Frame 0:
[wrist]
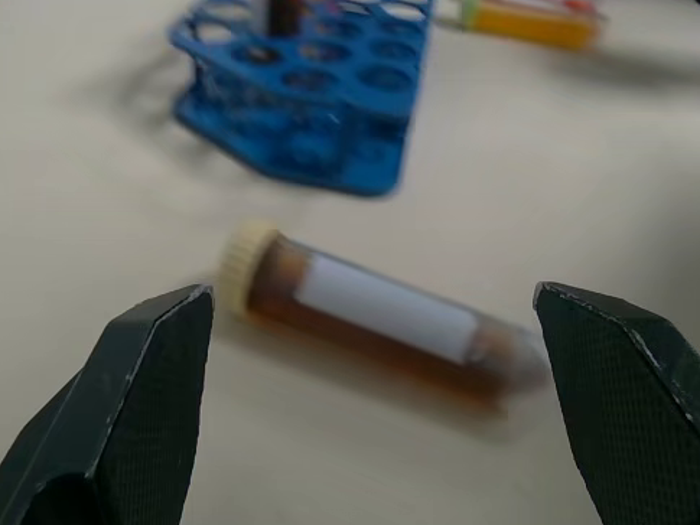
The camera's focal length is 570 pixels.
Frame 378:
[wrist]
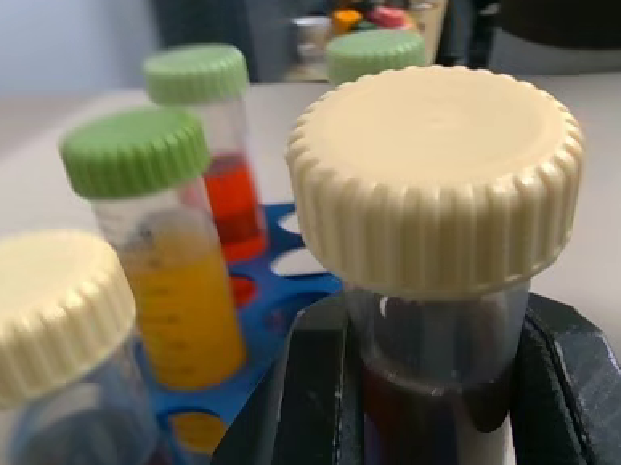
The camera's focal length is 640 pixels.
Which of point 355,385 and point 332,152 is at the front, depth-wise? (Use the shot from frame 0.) point 355,385
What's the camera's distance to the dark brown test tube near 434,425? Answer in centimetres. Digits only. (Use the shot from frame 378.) 7.9
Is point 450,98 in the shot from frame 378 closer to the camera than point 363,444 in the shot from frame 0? Yes
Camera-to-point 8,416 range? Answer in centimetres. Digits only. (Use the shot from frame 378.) 9.6
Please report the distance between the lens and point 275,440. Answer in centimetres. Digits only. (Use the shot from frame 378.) 6.6
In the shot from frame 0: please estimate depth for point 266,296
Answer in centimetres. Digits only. 18.3
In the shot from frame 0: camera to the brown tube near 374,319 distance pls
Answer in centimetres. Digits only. 17.9
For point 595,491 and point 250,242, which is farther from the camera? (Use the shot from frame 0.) point 250,242
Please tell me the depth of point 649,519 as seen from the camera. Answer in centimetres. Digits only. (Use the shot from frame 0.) 7.1
